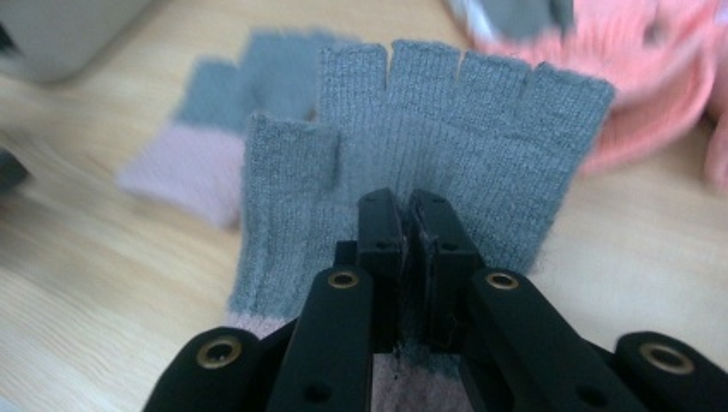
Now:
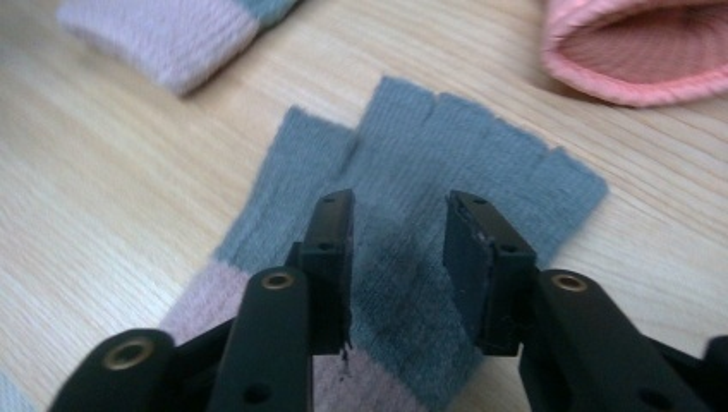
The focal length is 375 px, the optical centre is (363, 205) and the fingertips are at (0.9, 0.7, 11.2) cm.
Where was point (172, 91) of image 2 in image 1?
[221, 227]
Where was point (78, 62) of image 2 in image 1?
[132, 213]
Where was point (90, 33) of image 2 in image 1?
[146, 192]
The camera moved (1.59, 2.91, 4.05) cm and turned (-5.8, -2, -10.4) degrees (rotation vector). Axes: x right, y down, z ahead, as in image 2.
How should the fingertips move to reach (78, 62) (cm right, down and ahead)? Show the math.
Same point in image 1: (132, 213)
Lens distortion: small
With the camera's turn undone = (132, 213) rotated by (5.8, 2, 10.4) degrees = (153, 135)
Parallax in x = 153 - 78 = 75 px
Pixels from centre = 153 - 363 = -210 px
Depth = (focal length * move right - pixels from centre * move ahead) / parallax = (375 * 1.59 - (-210) * 4.05) / 75 = (596.25 - (-850.5)) / 75 = 1446.75 / 75 = 19.3 cm
Right of the camera: about -14.9 cm
Down from the camera: about -7.5 cm
Offset = (right, down, depth) - fingertips = (-14.9, -7.5, 19.3) - (0.9, 0.7, 11.2) = (-15.8, -8.2, 8.1) cm
Would the fingertips close on that exact spot? no
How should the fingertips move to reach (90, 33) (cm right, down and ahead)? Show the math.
Same point in image 1: (146, 192)
Lens distortion: small
With the camera's turn undone = (146, 192) rotated by (5.8, 2, 10.4) degrees = (169, 117)
Parallax in y = 117 - 33 = 84 px
Pixels from centre = 117 - 205 = -88 px
Depth = (focal length * move down - pixels from centre * move ahead) / parallax = (375 * 2.91 - (-88) * 4.05) / 84 = (1091.25 - (-356.4)) / 84 = 1447.65 / 84 = 17.2 cm
Right of the camera: about -12.7 cm
Down from the camera: about -8.0 cm
Offset = (right, down, depth) - fingertips = (-12.7, -8.0, 17.2) - (0.9, 0.7, 11.2) = (-13.6, -8.7, 6.0) cm
Would the fingertips close on that exact spot? no
